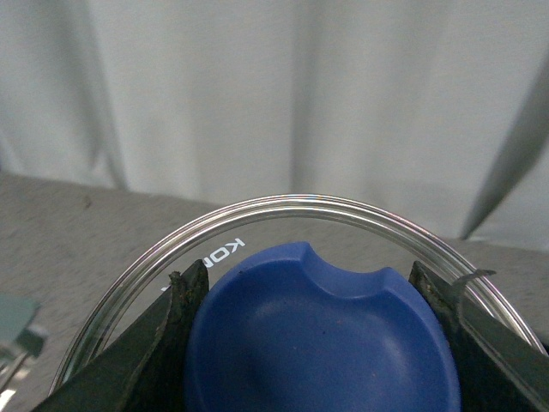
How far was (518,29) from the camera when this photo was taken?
0.224 meters

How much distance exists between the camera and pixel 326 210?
0.152 metres

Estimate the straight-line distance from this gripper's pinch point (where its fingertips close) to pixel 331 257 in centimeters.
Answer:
25.1

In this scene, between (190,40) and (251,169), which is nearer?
(190,40)

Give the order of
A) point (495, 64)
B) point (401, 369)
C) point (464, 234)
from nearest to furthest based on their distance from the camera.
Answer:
point (401, 369) < point (495, 64) < point (464, 234)

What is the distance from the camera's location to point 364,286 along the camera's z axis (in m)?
0.085

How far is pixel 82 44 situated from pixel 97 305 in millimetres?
288

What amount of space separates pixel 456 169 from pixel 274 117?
0.558ft

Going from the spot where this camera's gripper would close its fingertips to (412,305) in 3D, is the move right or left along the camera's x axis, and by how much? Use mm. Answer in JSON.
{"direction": "right", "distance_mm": 22}

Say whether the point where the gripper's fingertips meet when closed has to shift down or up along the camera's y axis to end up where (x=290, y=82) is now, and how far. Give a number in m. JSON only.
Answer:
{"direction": "up", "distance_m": 0.126}

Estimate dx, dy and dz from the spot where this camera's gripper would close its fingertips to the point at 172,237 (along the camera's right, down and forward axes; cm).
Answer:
(-5.1, -0.8, 3.7)

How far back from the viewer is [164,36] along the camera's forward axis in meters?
0.280

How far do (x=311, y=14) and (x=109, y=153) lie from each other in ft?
0.884

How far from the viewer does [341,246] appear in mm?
359

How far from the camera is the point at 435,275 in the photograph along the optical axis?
92 millimetres

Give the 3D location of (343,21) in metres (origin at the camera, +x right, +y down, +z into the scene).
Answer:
(0.054, -0.148, 0.265)

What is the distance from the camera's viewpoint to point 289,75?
28.3 centimetres

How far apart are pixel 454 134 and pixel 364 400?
266 millimetres

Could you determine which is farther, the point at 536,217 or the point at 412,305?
the point at 536,217

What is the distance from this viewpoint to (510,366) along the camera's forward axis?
0.063 m

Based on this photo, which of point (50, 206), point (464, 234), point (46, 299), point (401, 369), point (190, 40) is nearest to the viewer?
point (401, 369)

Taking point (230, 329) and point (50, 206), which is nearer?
point (230, 329)

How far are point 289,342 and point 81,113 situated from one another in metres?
0.370

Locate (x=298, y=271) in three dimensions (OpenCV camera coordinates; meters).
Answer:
(0.006, 0.015, 0.085)

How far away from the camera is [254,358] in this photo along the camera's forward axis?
0.266 feet

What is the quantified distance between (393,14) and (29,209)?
42.0 centimetres

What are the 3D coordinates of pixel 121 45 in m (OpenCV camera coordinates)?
(-0.133, -0.145, 0.296)
